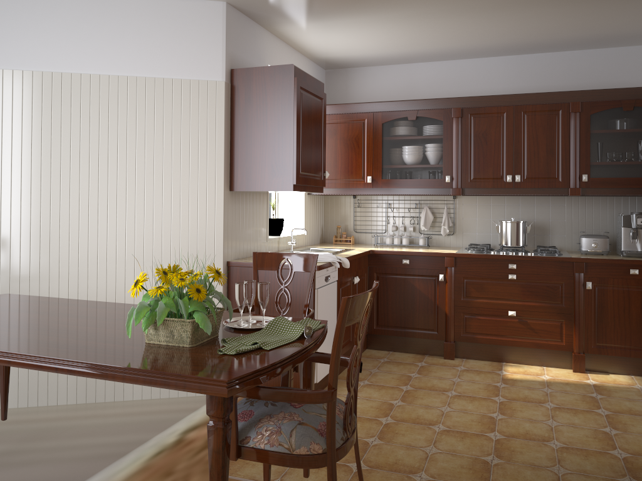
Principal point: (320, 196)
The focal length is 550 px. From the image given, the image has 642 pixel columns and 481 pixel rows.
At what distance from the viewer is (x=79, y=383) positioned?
3.26 metres

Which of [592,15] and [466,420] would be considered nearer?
[466,420]

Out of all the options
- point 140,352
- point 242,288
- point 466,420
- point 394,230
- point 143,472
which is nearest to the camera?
point 140,352

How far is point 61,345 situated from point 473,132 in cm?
345

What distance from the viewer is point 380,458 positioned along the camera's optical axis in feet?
8.42

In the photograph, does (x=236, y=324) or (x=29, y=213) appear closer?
(x=236, y=324)

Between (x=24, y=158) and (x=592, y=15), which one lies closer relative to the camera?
(x=24, y=158)

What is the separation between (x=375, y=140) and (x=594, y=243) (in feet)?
6.05

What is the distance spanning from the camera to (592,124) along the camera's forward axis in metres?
4.05

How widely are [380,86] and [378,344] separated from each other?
2280mm

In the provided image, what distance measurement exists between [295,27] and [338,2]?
0.58m

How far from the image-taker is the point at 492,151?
4278 millimetres

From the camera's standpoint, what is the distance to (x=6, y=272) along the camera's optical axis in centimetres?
318

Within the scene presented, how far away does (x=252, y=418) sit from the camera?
5.16 ft

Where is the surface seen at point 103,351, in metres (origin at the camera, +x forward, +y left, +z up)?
(1.58, 0.62, -0.44)

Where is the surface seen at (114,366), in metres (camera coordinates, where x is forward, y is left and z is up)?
(1.45, 0.54, -0.45)

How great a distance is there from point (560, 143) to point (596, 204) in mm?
706

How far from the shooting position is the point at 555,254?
4.08m

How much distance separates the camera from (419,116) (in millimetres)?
4471

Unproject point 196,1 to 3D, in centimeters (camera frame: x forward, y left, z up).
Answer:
(344, 77, 121)

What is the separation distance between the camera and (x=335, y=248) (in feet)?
14.5

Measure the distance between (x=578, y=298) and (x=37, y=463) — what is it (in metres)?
3.45

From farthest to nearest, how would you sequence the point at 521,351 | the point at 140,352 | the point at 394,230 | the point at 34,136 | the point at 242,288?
the point at 394,230
the point at 521,351
the point at 34,136
the point at 242,288
the point at 140,352
